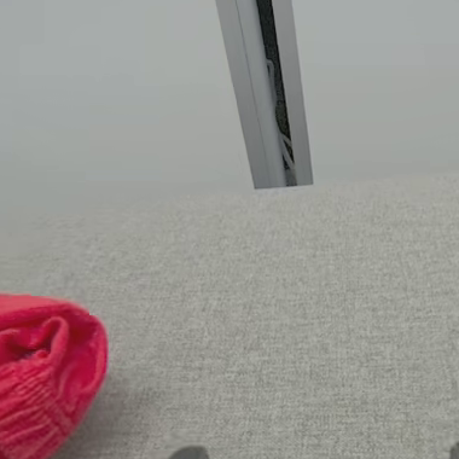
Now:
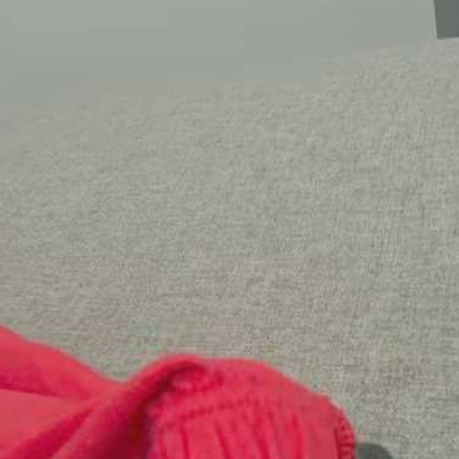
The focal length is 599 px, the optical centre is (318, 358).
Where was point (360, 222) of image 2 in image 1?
[140, 306]
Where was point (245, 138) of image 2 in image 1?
[65, 255]
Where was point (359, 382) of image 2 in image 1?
[120, 404]
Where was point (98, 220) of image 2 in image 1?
out of view
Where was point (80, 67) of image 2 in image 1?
out of view
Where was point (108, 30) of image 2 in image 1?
out of view
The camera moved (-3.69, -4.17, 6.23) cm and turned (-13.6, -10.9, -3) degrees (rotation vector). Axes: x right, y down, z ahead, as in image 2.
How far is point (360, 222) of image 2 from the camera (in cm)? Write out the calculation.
Match in image 1: (140, 306)
Lens distortion: small
With the camera's turn undone = (140, 306) rotated by (13.6, 10.9, 3) degrees = (260, 155)
Parallax in x = 260 - 360 = -100 px
Pixels from centre = 260 - 318 = -58 px
Depth = (focal length * move right - pixels from centre * move ahead) / parallax = (599 * (-3.69) - (-58) * 6.23) / (-100) = (-2210.31 - (-361.34)) / (-100) = -1848.97 / (-100) = 18.5 cm
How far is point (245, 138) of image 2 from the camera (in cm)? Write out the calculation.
Match in image 1: (65, 255)
Lens distortion: small
With the camera's turn undone = (65, 255) rotated by (13.6, 10.9, 3) degrees = (187, 100)
Parallax in x = 187 - 245 = -58 px
Pixels from centre = 187 - 318 = -131 px
Depth = (focal length * move right - pixels from centre * move ahead) / parallax = (599 * (-3.69) - (-131) * 6.23) / (-58) = (-2210.31 - (-816.13)) / (-58) = -1394.18 / (-58) = 24.0 cm
